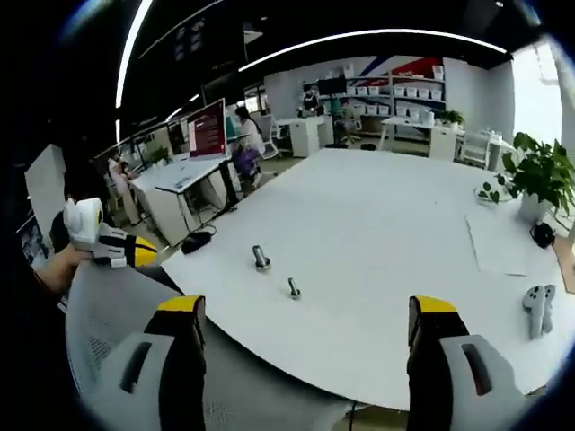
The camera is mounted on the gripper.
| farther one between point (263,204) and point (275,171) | point (275,171) |
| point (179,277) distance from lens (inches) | 16.7 |
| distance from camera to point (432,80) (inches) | 118.8 |
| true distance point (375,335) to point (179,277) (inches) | 19.4 |
